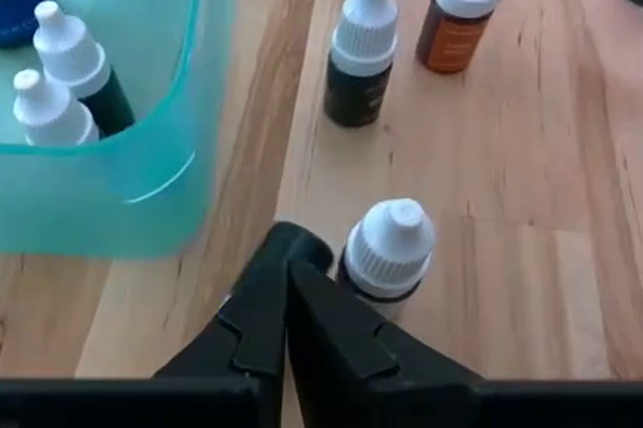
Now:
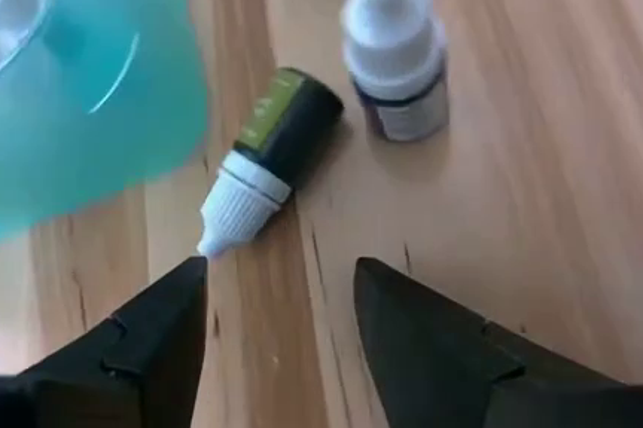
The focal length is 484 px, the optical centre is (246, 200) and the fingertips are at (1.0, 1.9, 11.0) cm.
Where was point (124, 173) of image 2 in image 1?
[101, 244]
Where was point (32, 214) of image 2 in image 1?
out of view
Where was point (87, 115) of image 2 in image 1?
[113, 203]
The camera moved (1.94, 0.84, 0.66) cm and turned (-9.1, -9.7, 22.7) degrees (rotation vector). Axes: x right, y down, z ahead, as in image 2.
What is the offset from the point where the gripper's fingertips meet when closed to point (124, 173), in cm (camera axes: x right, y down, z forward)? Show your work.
In image 1: (101, 244)
Lens distortion: small
Corrected for the turn = (101, 244) rotated by (9.1, 9.7, -22.7) degrees = (198, 203)
Shift in x = 198 - 124 = 74 px
Pixels from centre = 198 - 246 = -48 px
Depth = (focal length · move right - pixels from centre · move ahead) / shift = (484 · 1.94 - (-48) · 0.66) / 74 = (938.96 - (-31.68)) / 74 = 970.64 / 74 = 13.1 cm
Right of the camera = (x - centre x) · depth / focal length = (124 - 246) · 13.1 / 484 = -3.3 cm
Down from the camera = (y - centre y) · depth / focal length = (173 - 200) · 13.1 / 484 = -0.7 cm
From the fingertips = (right, down, depth) - fingertips = (-3.3, -0.7, 13.1) - (1.0, 1.9, 11.0) = (-4.3, -2.6, 2.1) cm
If I closed now, would that point be between the fingertips? no
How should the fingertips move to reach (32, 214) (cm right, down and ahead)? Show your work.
In image 1: out of view, so can't triangulate
Depth by eye ≈ 14.1 cm
Right of the camera = (x - centre x) · depth / focal length = (32 - 246) · 14.1 / 484 = -6.2 cm
Down from the camera = (y - centre y) · depth / focal length = (214 - 200) · 14.1 / 484 = 0.4 cm
From the fingertips = (right, down, depth) - fingertips = (-6.2, 0.4, 14.1) - (1.0, 1.9, 11.0) = (-7.2, -1.5, 3.1) cm
If I closed now, would that point be between the fingertips? no
